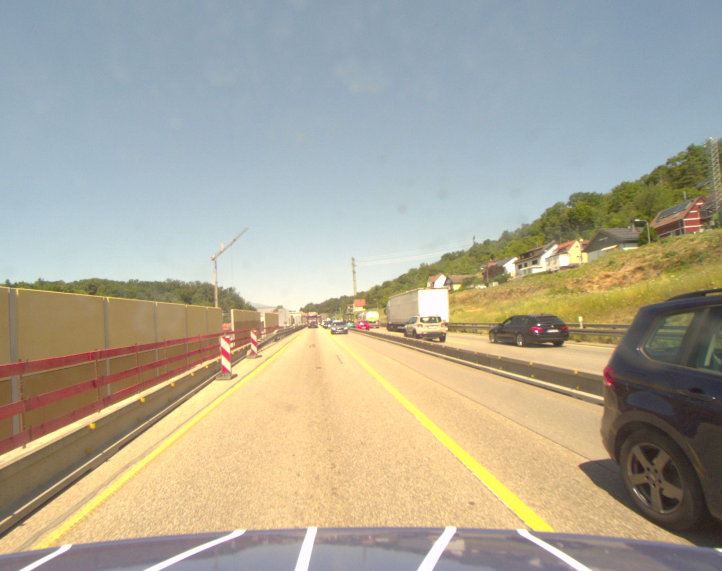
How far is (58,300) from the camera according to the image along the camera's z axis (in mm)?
12157

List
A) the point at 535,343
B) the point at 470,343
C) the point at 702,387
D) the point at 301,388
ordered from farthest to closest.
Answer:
1. the point at 470,343
2. the point at 535,343
3. the point at 301,388
4. the point at 702,387

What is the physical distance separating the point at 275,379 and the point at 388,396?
13.7 feet

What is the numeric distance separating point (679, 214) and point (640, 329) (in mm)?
95782

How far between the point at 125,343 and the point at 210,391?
30.6 feet

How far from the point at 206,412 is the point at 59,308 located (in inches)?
337

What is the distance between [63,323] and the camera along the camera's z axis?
12.3 meters

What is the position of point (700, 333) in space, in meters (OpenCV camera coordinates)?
(2.19, 0.33, 2.95)

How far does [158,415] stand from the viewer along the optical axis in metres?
6.39

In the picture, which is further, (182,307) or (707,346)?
(182,307)

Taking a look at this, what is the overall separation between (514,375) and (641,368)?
20.8 feet

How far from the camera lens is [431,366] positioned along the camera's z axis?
13.7 m

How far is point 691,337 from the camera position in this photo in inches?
116

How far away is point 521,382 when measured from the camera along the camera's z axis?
945 centimetres

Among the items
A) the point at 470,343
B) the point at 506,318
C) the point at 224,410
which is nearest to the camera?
the point at 224,410

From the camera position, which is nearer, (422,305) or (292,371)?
(292,371)

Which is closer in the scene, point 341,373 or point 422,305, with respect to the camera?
point 341,373

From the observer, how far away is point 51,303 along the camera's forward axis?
11739mm

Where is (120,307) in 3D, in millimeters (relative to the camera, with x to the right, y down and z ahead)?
(-10206, 913, 16253)

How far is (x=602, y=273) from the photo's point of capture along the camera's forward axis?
53.2 m

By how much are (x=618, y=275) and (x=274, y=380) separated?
2016 inches

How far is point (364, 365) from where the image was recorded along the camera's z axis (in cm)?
1431

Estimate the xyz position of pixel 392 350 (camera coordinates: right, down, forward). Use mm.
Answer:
(1501, 3264, 20734)
